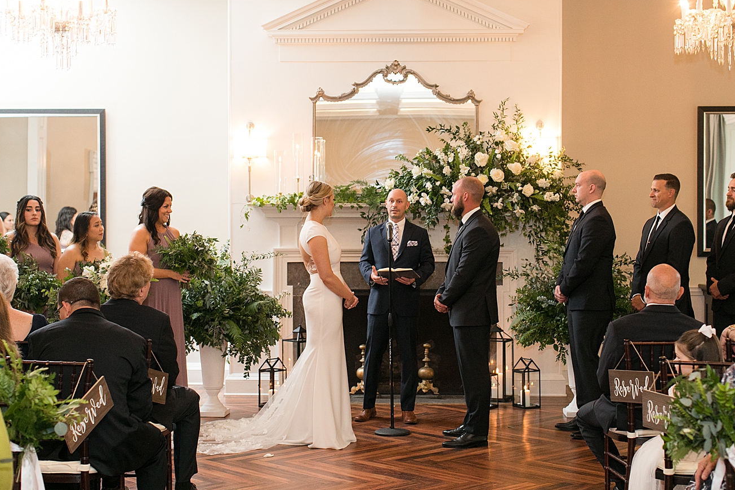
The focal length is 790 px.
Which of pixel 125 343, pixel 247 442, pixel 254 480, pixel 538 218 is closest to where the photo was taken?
pixel 125 343

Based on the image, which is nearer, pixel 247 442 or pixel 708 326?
pixel 708 326

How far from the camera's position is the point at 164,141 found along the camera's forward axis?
8346 millimetres

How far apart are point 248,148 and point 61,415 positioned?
5.19 m

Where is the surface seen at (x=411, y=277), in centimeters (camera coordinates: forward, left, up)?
(615, -34, -25)

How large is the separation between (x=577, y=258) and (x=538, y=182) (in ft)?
5.46

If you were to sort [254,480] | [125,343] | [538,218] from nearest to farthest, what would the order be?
[125,343]
[254,480]
[538,218]

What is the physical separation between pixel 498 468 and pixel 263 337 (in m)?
2.43

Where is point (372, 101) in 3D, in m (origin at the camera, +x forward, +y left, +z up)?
(7.68, -0.05, 1.41)

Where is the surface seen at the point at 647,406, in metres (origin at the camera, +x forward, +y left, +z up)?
(3.24, -1.16, -0.67)

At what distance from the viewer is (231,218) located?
7.60 meters

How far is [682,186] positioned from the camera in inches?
317

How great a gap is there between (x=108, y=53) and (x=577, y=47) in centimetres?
491

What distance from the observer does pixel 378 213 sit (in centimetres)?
740

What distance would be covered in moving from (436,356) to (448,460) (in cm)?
261

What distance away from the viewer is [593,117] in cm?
814

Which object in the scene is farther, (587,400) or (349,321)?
(349,321)

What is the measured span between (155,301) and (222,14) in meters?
3.80

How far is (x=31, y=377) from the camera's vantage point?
2.49 metres

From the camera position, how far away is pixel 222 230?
27.4ft

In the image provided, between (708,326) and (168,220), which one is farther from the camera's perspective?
(168,220)

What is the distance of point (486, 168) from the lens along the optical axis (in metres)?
7.11

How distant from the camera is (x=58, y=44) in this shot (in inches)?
264
